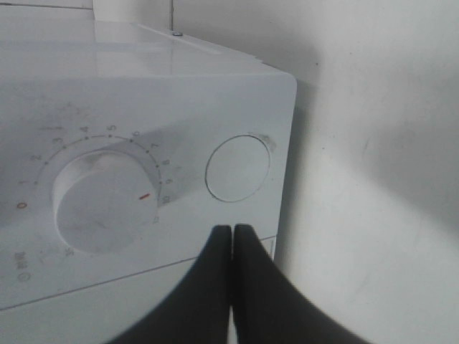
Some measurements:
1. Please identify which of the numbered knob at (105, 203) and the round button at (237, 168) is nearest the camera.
the numbered knob
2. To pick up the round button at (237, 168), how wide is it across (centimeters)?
~3.8cm
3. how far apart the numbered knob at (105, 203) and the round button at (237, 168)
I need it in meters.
~0.069m
